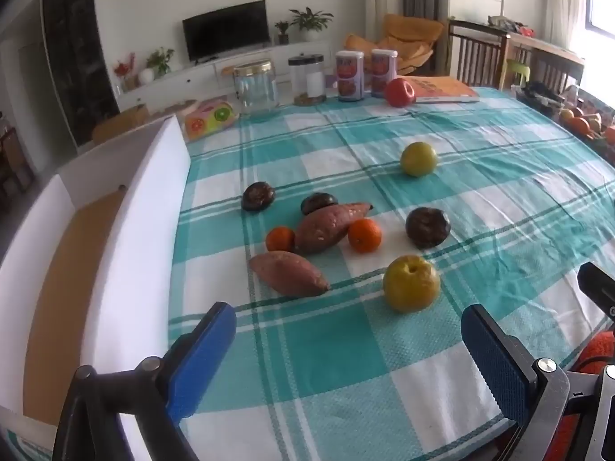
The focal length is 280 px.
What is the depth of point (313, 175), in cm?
39.0
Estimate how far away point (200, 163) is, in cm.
43.7
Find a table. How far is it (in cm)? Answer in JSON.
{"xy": [506, 163], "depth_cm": 41.1}
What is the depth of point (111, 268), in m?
0.152
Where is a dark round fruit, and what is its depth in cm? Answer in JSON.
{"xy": [318, 202], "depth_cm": 30.3}
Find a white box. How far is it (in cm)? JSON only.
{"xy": [140, 217], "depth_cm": 21.9}
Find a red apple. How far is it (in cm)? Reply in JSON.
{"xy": [399, 92], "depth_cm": 54.5}
